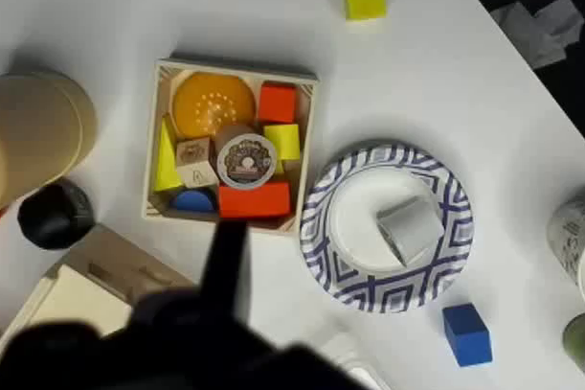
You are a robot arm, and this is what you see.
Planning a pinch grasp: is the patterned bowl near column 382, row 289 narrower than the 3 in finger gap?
no
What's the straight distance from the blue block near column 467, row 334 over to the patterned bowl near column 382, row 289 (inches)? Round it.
3
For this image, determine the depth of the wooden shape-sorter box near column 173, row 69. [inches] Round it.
23
